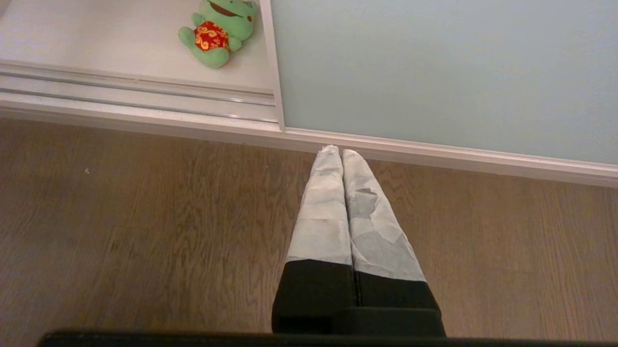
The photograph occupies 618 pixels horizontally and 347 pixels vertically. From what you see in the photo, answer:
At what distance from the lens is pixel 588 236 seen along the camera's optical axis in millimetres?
681

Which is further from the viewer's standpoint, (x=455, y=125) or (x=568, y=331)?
(x=568, y=331)

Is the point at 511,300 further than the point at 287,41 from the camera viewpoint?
Yes

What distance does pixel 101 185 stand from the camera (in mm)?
675

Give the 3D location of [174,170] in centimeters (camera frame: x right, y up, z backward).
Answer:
(-30.1, 1.0, -69.2)

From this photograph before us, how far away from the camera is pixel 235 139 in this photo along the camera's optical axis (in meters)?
0.705

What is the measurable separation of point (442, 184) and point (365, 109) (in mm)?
294

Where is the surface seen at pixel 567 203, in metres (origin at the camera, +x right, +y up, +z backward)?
(0.591, -0.064, -0.704)

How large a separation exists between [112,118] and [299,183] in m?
0.435

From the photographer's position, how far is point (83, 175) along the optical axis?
68.1 cm

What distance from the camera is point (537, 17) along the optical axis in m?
0.347

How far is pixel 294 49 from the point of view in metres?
0.429

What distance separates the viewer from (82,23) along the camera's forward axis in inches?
28.26

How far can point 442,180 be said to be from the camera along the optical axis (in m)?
0.709

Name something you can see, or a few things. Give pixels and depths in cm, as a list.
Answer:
- sliding wardrobe door (435, 72): 44.3 cm
- wooden floor (120, 231): 64.5 cm
- frog (217, 29): 64.7 cm

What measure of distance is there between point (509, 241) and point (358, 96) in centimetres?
47.4

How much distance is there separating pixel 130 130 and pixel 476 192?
80.7cm

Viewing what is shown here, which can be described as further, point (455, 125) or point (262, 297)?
point (262, 297)
